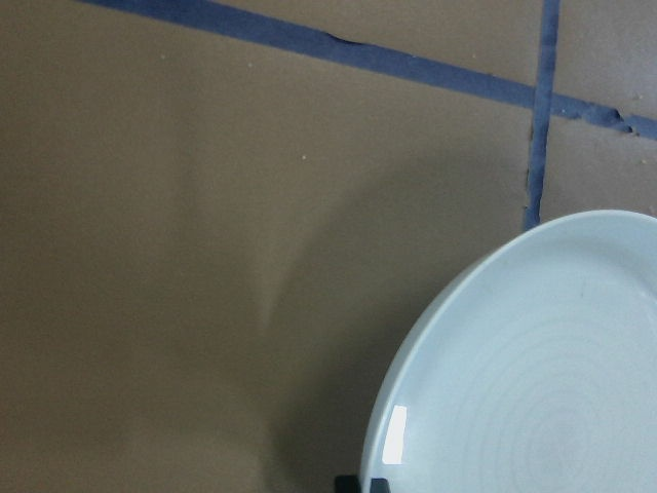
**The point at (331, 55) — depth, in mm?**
It's 171 millimetres away.

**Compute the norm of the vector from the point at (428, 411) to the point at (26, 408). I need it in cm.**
I get 13.1 centimetres.

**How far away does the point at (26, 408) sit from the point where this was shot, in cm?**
Approximately 14.1 centimetres.

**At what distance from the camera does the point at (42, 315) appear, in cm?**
Roughly 14.1 centimetres from the viewpoint.

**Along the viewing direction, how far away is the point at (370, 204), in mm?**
It's roughly 181 millimetres from the lens.

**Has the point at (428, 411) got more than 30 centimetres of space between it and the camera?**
No

